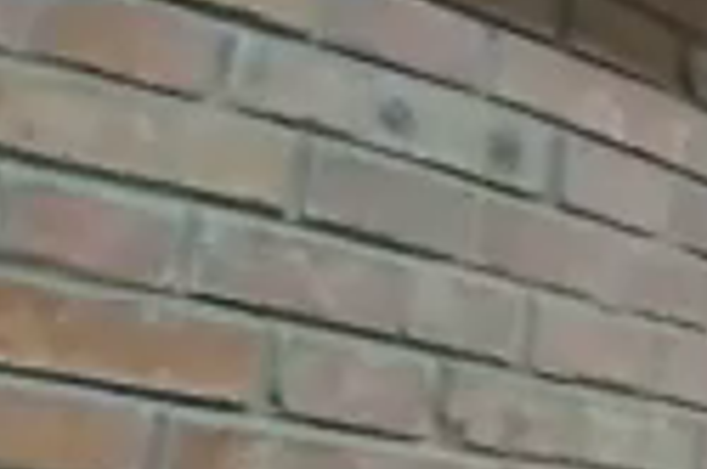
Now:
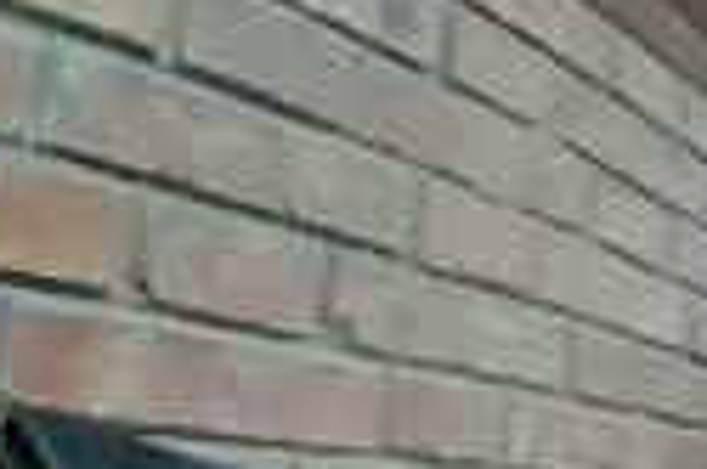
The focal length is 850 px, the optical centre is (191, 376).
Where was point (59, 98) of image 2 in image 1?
[202, 256]
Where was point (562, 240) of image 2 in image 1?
[685, 338]
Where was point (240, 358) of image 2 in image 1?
[361, 457]
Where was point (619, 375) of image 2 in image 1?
out of view
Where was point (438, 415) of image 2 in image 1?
out of view
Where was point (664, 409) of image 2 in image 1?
out of view
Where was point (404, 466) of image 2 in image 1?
out of view
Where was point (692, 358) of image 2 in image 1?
out of view
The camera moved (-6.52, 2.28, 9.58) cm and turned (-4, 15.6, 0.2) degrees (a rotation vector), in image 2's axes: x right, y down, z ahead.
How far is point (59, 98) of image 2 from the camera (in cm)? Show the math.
Same point in image 1: (202, 256)
Lens distortion: too large to triangulate
Depth ≈ 37.7 cm
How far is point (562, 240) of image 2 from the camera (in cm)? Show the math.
Same point in image 1: (685, 338)
Lens distortion: too large to triangulate
Depth ≈ 58.0 cm
